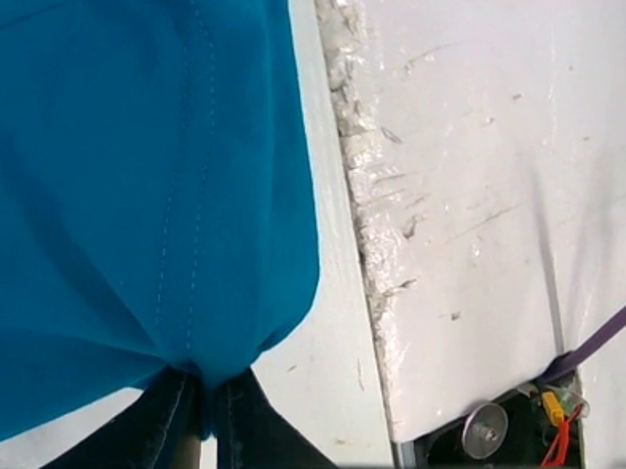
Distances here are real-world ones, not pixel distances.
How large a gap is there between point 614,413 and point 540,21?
232 millimetres

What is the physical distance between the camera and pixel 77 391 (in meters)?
0.180

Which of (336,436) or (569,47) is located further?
(569,47)

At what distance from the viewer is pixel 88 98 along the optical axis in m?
0.178

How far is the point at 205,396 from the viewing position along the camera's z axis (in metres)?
0.124

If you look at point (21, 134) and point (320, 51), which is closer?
point (21, 134)

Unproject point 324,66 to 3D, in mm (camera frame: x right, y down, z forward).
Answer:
(4, -65, 251)

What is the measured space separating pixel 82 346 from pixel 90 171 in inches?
2.01

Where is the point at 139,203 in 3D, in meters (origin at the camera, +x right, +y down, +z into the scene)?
(-0.049, -0.009, 0.175)

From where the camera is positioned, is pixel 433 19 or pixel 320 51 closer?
pixel 320 51

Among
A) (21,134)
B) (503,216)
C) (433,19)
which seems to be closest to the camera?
(21,134)

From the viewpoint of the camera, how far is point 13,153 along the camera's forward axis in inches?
6.73

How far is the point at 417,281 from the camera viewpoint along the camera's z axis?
0.953 feet

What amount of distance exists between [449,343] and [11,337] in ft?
0.671

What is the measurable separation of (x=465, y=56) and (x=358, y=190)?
76mm

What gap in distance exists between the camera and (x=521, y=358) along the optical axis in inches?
13.15

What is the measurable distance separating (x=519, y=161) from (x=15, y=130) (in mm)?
229

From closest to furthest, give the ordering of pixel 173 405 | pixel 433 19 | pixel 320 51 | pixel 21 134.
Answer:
pixel 173 405, pixel 21 134, pixel 320 51, pixel 433 19

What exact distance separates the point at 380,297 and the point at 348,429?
6.3 cm

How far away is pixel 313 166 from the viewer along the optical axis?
25.5cm

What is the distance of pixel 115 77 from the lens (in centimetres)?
18.1

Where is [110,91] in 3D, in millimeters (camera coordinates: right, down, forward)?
(-59, -41, 180)

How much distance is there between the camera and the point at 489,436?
13.35 inches
